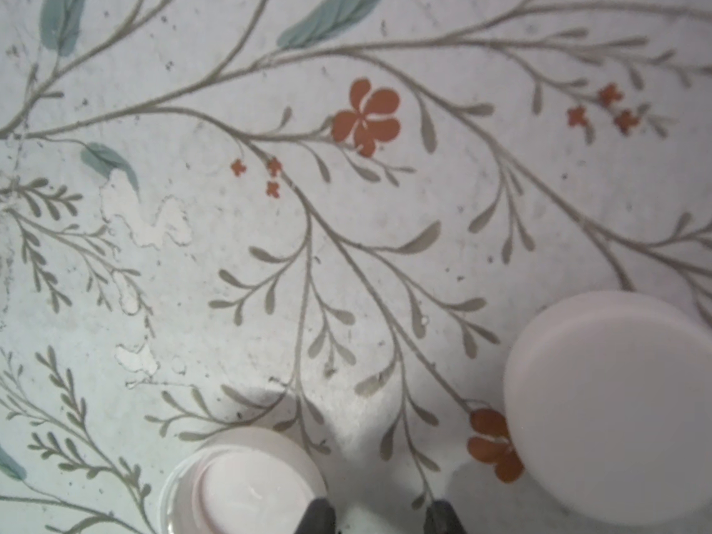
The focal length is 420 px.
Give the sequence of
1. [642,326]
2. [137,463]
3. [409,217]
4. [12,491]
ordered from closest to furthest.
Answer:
[642,326] → [409,217] → [137,463] → [12,491]

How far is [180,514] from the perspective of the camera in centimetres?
11.9

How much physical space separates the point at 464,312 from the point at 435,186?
0.026 meters

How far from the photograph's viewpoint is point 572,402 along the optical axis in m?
0.075

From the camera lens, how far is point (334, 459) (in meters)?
0.105

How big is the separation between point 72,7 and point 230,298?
0.082 meters

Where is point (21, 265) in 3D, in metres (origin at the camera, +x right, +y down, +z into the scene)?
(-0.102, 0.000, 0.134)

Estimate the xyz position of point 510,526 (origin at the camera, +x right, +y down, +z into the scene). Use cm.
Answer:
(3.6, 5.6, 9.1)

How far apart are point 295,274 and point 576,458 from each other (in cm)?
7.1

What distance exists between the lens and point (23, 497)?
5.79 inches

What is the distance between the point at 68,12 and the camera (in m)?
0.118

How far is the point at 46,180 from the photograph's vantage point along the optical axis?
0.127 m

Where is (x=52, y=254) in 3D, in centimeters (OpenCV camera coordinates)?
(-8.9, -0.3, 12.9)

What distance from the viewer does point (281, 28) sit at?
0.098 meters

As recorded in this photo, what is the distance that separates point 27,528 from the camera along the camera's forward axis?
148mm

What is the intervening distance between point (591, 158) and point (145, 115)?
10.6 cm

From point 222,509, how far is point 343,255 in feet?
0.254

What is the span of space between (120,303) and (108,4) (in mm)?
73

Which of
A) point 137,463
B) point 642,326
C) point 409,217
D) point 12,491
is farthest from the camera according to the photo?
point 12,491

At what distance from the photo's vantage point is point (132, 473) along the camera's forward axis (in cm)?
12.9

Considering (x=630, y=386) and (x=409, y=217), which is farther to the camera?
(x=409, y=217)

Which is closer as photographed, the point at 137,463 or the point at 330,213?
the point at 330,213

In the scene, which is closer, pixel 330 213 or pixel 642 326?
pixel 642 326
